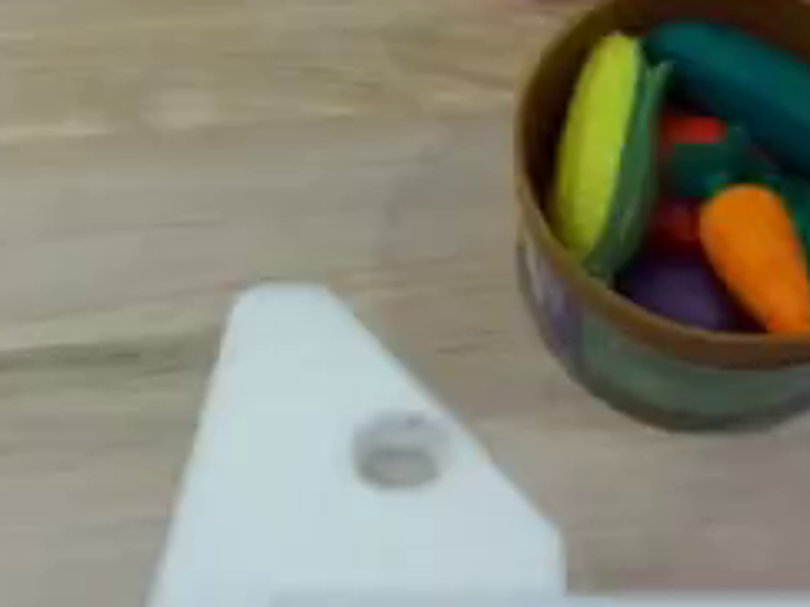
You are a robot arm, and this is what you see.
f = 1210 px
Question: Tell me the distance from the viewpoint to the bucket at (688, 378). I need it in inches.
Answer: 15.7 inches

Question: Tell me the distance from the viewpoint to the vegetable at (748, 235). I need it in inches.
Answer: 15.4 inches

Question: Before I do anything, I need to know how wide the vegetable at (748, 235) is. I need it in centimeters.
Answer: 2.7 centimeters

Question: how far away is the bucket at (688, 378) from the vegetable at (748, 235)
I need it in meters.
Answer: 0.052 meters

